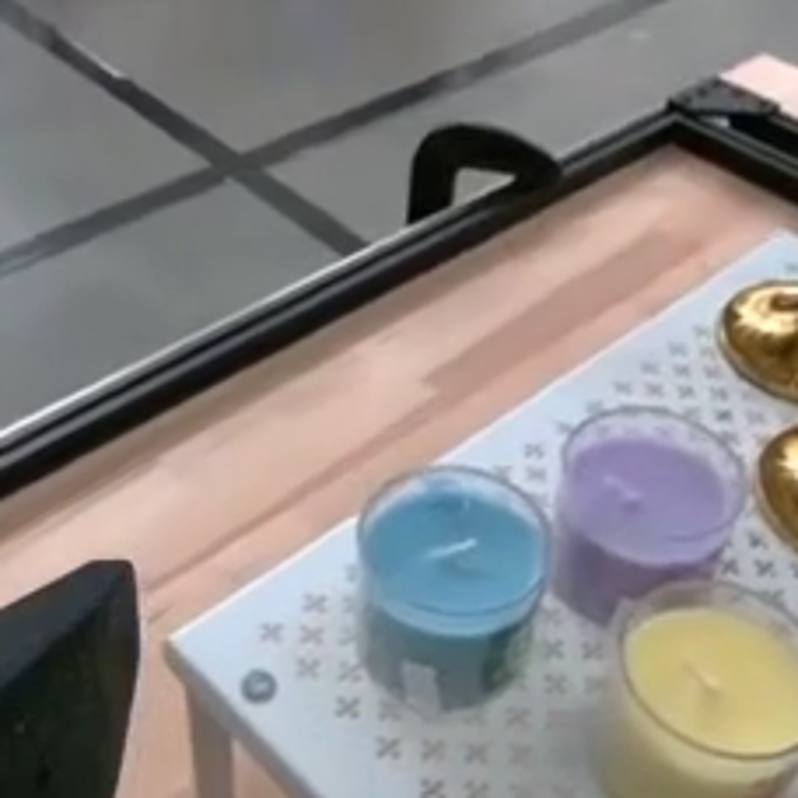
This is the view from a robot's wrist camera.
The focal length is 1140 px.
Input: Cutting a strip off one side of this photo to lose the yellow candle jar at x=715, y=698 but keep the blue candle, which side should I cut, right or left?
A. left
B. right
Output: B.
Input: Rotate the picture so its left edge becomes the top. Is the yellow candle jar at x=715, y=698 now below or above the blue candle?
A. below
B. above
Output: A.
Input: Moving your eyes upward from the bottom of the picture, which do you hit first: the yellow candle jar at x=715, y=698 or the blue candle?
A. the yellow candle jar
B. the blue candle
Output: A.
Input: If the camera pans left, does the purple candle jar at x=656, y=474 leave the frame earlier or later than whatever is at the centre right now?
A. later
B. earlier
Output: B.
